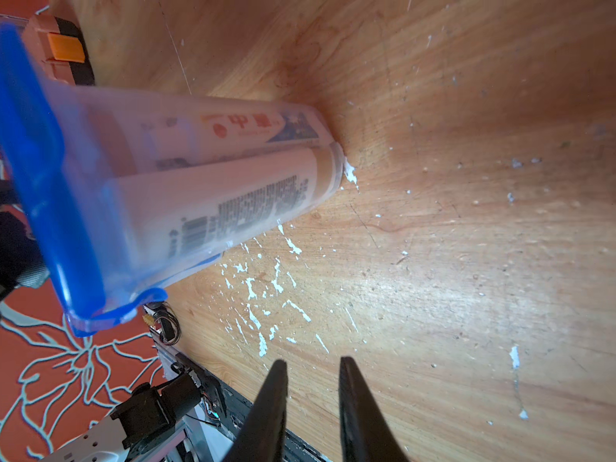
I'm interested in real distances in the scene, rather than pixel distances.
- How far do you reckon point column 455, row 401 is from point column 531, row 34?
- 18.9 cm.
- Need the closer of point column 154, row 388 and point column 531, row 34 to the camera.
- Point column 531, row 34.
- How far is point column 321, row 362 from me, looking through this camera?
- 25.3 cm.
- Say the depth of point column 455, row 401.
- 16.8 cm.
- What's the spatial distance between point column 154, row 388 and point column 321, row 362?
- 42.0 cm.
